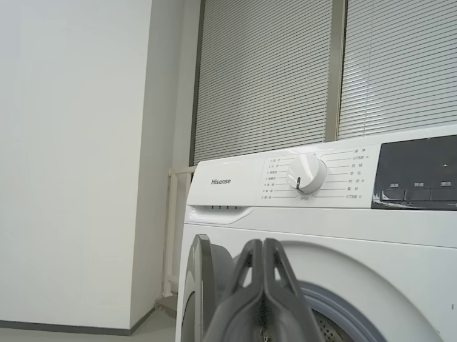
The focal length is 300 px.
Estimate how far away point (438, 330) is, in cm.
27.8
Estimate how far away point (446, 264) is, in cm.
28.5
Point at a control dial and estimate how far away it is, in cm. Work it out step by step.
Location: (306, 173)
Edges: (294, 188), (317, 158)
Size in pixels = sqrt((317 - 294)^2 + (188 - 158)^2) = 38 px
Real size: about 5.1 cm
Distance = focal length * real size / size in pixels = 300 * 5.1 / 38 = 40.3 cm
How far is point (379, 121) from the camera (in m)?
1.159
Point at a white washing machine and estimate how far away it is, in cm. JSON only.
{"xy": [411, 241], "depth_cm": 31.2}
